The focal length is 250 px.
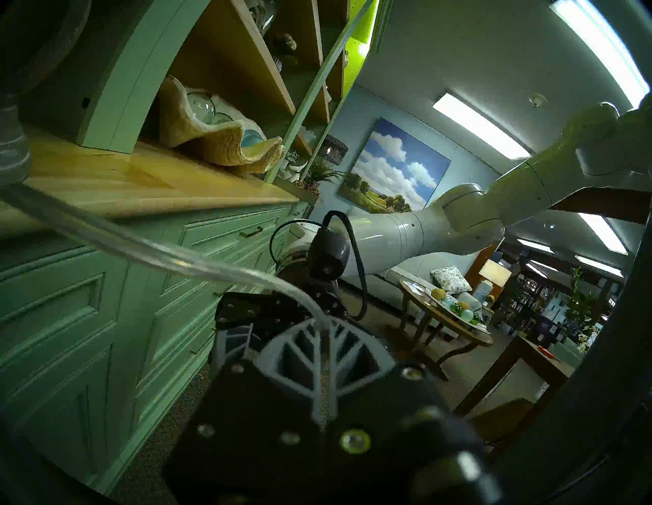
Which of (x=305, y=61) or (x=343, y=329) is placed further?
(x=305, y=61)

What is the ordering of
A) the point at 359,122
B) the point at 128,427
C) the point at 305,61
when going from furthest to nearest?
the point at 359,122 → the point at 305,61 → the point at 128,427

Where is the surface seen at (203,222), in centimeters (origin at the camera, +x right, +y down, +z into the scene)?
(-21.8, -5.5, 42.8)

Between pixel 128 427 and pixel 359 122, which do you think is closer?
pixel 128 427

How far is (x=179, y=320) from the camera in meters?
0.55

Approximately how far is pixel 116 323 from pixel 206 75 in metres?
0.85

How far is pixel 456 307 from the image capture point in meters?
1.99

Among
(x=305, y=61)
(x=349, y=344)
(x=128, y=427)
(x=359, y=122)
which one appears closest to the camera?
(x=349, y=344)

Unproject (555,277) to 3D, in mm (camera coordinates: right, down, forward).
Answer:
(4889, 497, 4527)

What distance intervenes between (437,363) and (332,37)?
246.9 centimetres

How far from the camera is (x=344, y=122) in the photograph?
3.31m

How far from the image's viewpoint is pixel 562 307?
431.5cm

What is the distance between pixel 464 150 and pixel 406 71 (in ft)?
5.25

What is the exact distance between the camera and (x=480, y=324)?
1988 millimetres

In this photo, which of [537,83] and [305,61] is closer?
[305,61]

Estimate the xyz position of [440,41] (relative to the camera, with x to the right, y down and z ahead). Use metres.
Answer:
(1.001, -1.855, 1.806)

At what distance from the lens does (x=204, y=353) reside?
37.58 inches

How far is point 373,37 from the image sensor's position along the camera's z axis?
1692mm

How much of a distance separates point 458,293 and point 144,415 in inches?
131.78

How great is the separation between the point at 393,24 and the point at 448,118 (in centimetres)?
151.8

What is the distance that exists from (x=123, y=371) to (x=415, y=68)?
323.2 centimetres

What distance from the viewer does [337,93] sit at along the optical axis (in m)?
1.72

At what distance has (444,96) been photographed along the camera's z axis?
2.50 metres
